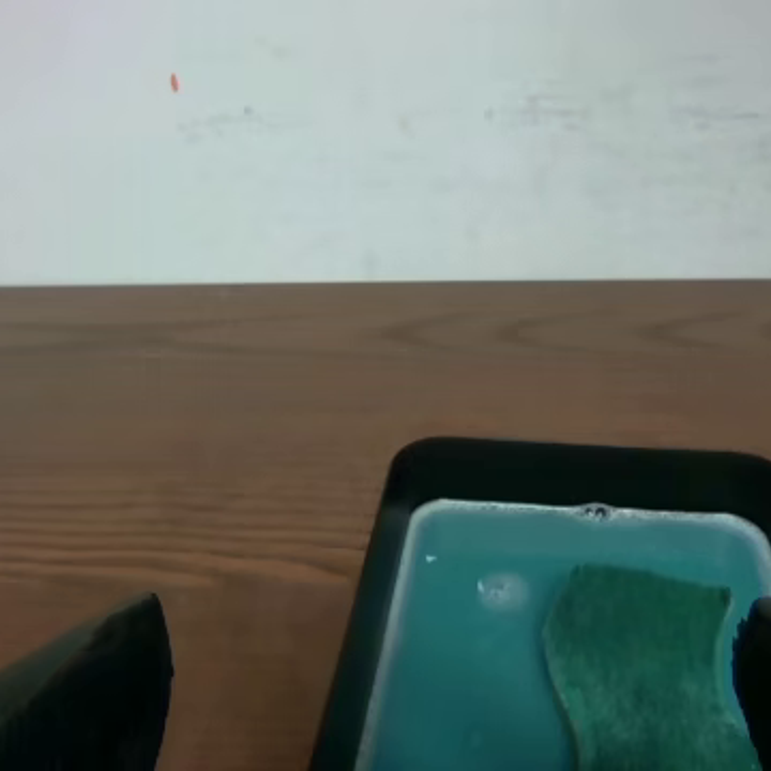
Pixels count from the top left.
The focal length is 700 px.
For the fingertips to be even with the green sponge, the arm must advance 12 cm.
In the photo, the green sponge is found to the right of the gripper.
